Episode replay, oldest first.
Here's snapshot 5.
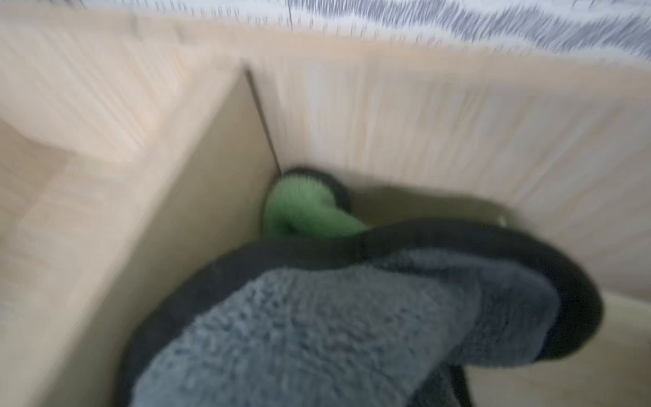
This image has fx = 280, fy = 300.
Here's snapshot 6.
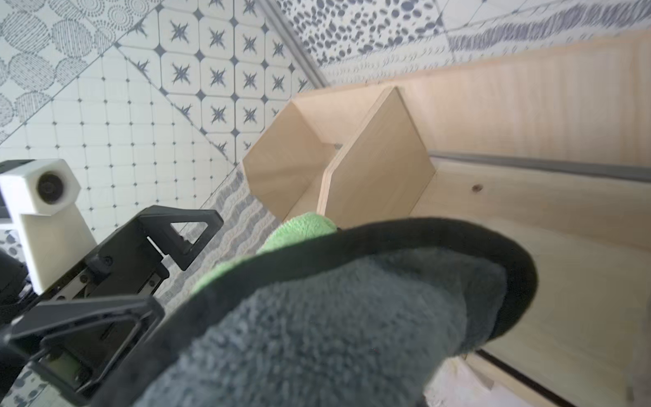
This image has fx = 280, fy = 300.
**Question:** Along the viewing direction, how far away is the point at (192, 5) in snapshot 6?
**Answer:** 0.607 metres

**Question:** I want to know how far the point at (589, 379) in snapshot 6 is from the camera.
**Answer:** 0.178 metres

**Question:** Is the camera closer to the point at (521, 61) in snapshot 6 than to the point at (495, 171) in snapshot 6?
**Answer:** yes

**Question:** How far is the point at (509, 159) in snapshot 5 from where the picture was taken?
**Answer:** 0.075 metres

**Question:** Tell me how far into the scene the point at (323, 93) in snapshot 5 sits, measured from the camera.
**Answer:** 0.075 metres

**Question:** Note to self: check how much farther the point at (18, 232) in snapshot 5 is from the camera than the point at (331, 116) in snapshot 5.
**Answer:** 0.091 metres

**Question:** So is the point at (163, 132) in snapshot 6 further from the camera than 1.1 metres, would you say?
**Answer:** no

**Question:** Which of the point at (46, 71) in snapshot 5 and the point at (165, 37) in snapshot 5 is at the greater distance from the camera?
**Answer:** the point at (46, 71) in snapshot 5

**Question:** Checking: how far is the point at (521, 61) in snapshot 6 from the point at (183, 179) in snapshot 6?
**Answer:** 0.679 metres

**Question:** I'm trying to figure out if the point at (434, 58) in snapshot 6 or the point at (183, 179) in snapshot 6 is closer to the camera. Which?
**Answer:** the point at (434, 58) in snapshot 6

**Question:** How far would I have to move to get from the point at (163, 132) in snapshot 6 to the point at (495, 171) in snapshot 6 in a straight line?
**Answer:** 0.654 metres

